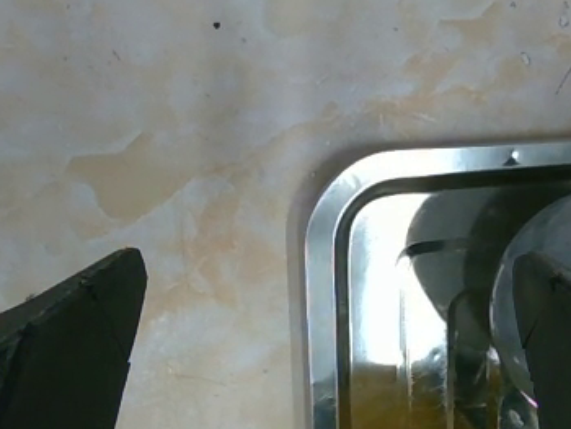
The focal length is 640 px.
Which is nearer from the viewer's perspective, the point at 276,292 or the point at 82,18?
the point at 82,18

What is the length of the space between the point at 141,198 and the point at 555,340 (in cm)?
15.9

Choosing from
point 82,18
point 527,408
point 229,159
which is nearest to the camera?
point 82,18

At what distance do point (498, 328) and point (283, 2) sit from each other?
5.90 inches

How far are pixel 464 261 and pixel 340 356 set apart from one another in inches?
2.59

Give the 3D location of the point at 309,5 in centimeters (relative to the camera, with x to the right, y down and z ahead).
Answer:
(0.9, -7.8, 23.4)

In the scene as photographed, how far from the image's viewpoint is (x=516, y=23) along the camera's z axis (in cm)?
25.2

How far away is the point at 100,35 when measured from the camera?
22.1cm

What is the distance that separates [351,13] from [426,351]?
144mm

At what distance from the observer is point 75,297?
11.6 cm

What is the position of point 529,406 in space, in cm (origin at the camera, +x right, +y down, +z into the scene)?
(11.2, 8.8, 28.9)

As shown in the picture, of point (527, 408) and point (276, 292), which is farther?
point (527, 408)

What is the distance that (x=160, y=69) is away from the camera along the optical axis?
0.23 m

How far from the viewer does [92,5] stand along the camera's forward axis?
0.22 m

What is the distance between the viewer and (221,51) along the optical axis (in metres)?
0.23

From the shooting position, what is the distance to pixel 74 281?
0.13 metres

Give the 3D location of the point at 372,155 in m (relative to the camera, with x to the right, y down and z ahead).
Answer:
(0.034, -0.023, 0.242)

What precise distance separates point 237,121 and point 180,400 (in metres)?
0.11

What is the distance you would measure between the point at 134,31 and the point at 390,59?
0.10 metres

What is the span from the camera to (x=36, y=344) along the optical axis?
10.0 cm

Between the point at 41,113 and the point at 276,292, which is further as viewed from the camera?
the point at 276,292

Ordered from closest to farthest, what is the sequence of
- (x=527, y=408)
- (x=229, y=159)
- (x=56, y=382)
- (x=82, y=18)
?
(x=56, y=382), (x=82, y=18), (x=229, y=159), (x=527, y=408)

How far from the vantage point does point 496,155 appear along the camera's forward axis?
0.831 ft
